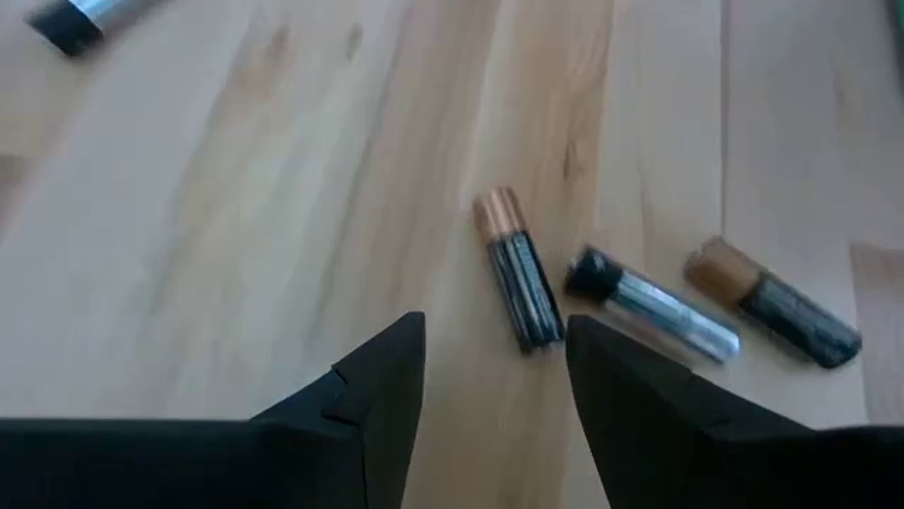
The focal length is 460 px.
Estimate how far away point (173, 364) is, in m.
0.128
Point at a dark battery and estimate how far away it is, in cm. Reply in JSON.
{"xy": [526, 290], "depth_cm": 12.9}
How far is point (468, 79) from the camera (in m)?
0.167
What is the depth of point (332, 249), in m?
0.143
